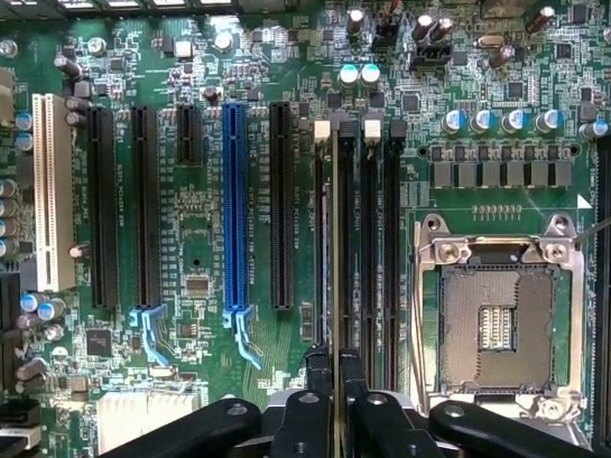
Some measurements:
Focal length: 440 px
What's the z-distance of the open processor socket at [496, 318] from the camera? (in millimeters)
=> roughly 198 mm
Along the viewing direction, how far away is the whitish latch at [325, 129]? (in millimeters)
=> roughly 180 mm
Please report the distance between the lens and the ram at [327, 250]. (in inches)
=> roughly 7.8 in
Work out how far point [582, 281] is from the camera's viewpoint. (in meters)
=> roughly 0.198 m
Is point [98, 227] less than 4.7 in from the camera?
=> no
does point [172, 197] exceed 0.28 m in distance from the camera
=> no
